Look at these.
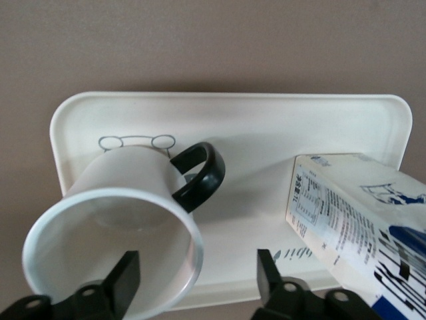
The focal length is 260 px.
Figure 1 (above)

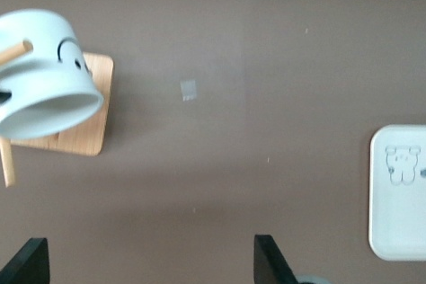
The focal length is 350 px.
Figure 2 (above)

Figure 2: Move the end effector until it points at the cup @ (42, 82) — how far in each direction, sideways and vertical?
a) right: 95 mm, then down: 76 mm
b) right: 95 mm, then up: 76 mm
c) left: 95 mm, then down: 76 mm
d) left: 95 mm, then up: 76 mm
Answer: d)
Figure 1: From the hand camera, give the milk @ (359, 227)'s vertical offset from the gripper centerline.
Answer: Up: 18 mm.
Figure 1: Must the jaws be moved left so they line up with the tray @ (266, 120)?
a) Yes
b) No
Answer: b)
